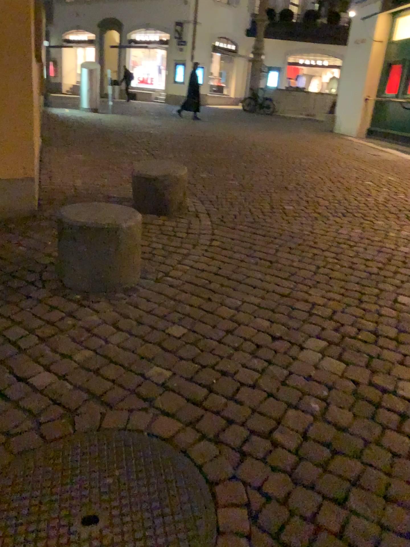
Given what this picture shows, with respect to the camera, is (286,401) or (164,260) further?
(164,260)

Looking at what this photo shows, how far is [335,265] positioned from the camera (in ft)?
10.6

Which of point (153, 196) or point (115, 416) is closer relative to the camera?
point (115, 416)

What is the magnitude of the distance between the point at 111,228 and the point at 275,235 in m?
1.64

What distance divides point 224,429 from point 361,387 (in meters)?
0.66

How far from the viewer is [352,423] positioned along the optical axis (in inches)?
68.5

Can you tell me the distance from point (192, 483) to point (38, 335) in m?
1.18

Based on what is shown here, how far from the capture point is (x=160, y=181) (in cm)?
396

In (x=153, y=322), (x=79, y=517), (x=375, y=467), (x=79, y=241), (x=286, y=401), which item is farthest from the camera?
(x=79, y=241)

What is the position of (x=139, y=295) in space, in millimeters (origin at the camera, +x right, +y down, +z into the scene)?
(-389, 163, 2693)

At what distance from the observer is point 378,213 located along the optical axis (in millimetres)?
4473

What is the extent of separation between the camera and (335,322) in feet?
8.06

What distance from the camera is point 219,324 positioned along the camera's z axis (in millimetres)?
2408

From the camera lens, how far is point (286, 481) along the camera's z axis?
4.86ft

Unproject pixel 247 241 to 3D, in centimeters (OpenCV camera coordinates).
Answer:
(35, -21, 362)

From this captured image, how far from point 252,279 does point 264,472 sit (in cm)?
156

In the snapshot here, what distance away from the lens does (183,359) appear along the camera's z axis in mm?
2109

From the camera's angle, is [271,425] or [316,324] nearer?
[271,425]

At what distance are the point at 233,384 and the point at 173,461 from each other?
1.59 feet

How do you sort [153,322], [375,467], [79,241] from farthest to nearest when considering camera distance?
[79,241] > [153,322] > [375,467]

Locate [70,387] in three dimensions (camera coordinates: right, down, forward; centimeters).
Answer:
(-56, 50, 190)

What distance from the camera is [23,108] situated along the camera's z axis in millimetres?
3357

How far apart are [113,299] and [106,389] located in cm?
82
